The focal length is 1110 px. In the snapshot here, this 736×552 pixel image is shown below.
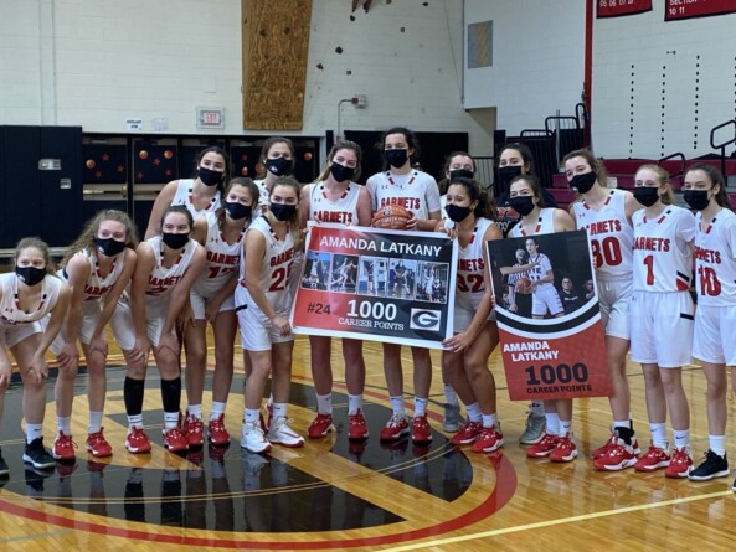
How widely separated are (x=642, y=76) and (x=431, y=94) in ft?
15.8

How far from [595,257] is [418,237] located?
1.03 m

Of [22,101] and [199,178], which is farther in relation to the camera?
[22,101]

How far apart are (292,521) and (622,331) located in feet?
6.76

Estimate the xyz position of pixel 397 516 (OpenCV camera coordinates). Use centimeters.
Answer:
(14, 111, 512)

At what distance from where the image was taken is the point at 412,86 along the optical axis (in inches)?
813

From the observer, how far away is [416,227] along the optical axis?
6588 mm

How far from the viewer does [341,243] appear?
6.47 m

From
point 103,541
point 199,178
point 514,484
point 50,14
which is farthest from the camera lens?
point 50,14

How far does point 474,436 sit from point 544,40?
44.6ft

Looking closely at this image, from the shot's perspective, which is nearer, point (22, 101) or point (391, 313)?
point (391, 313)

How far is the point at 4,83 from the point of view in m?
17.5

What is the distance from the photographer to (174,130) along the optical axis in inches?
737

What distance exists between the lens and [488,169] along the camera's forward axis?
21.3 m

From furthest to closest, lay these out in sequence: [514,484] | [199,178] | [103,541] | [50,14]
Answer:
[50,14], [199,178], [514,484], [103,541]

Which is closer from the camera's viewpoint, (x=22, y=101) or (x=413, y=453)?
(x=413, y=453)

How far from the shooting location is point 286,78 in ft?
63.4

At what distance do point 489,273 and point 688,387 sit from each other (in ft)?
9.27

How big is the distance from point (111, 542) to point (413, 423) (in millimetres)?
2335

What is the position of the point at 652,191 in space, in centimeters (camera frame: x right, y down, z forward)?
(144, -43, 562)

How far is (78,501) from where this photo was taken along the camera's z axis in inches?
209

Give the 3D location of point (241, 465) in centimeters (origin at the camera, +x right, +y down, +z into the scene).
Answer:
(-68, 101, 597)

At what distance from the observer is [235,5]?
19.0 m
